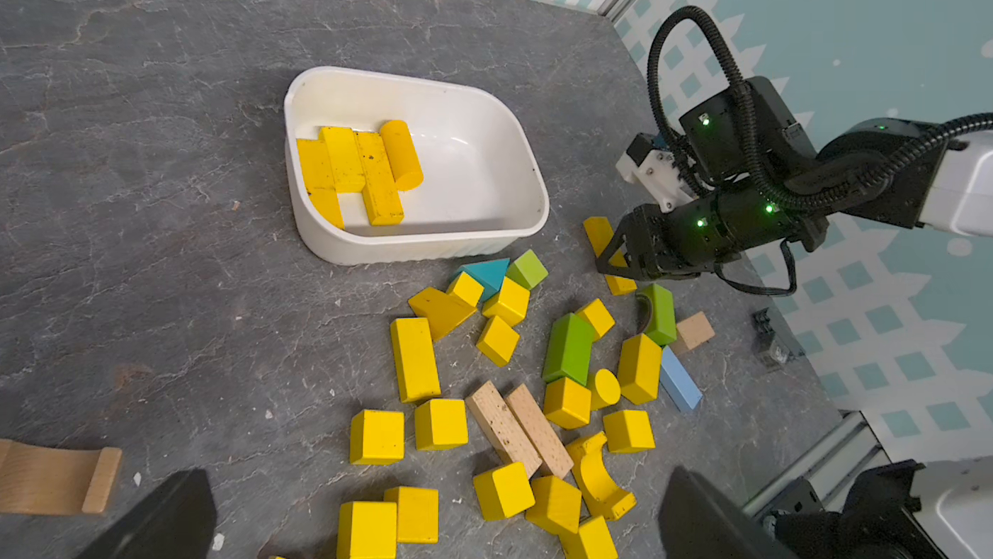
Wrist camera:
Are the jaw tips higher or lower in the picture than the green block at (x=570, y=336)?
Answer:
In the picture, the jaw tips appear lower than the green block at (x=570, y=336).
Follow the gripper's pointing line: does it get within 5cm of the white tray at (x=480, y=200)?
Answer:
No.
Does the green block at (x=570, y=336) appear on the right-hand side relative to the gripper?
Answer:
Yes.
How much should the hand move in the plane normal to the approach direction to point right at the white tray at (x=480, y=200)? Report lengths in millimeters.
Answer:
It's 54mm right and 114mm down.
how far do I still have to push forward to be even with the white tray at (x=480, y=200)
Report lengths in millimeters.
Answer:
Close to 409mm.
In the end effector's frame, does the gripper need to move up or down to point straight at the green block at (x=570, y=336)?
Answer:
Move the gripper down.
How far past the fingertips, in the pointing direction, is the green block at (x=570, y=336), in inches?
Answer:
Looks like 11.6in.
